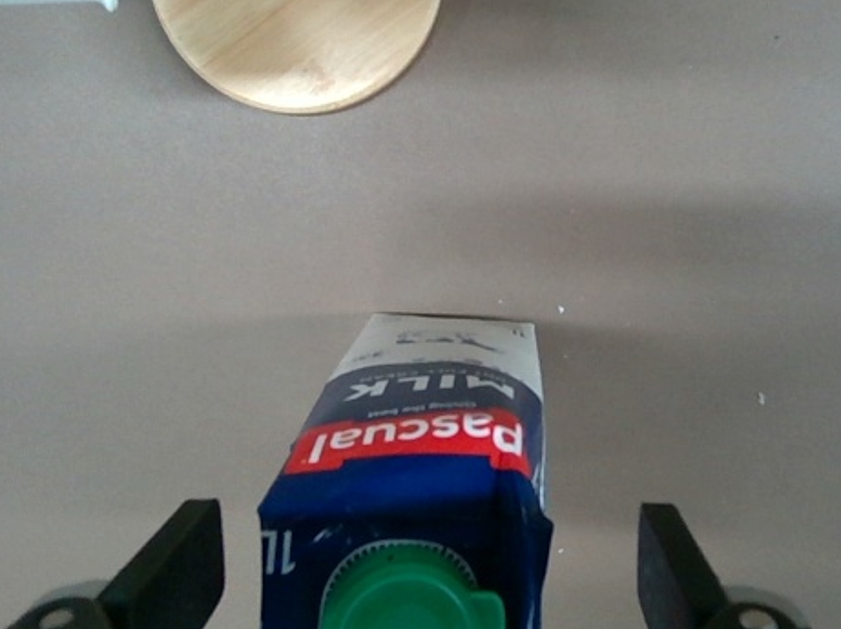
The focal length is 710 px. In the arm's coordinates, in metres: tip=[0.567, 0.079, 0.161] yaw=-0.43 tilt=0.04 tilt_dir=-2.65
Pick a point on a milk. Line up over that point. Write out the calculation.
Milk: at (415, 454)
Going straight down, the gripper lands at: (430, 544)
Offset right in the image ≈ -0.002 m
Offset up in the image ≈ 0.024 m
Image right, in the arm's axes = (cos(yaw), sin(yaw)) = (cos(-0.43), sin(-0.43)) = (0.909, -0.417)
Image up, in the arm's axes = (-sin(yaw), cos(yaw)) = (0.417, 0.909)
Move = offset right × image right + offset up × image up = -0.002 × (0.909, -0.417) + 0.024 × (0.417, 0.909) = (0.008, 0.023) m
Target = tip + move = (0.567, 0.079) + (0.008, 0.023) = (0.575, 0.102) m
Distance to move = √(0.008² + 0.023²) = 0.024 m
Lined up before the move (within 0.02 m)? 0.024 ≥ 0.02, so no
